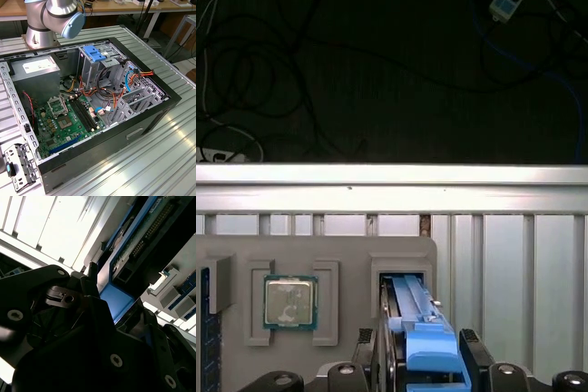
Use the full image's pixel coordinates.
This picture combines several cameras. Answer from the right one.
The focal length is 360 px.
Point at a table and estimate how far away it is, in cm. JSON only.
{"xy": [544, 282], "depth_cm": 27.5}
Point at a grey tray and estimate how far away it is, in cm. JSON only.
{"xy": [350, 254], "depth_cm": 25.8}
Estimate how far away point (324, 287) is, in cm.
24.8
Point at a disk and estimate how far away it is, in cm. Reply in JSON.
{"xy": [417, 315], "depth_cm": 14.8}
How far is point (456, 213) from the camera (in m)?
0.272
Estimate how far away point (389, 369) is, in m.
0.121
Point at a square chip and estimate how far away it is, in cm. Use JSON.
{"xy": [290, 301], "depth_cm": 24.4}
